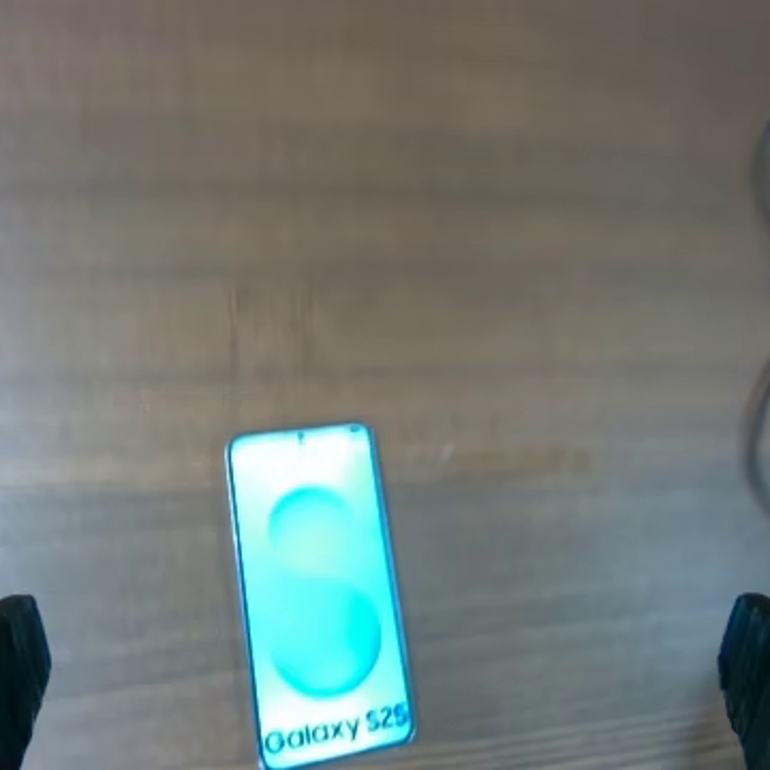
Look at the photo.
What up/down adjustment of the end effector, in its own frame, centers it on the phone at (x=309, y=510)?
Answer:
down 12.4 centimeters
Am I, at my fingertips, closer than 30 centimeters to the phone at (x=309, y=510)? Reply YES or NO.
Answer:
YES
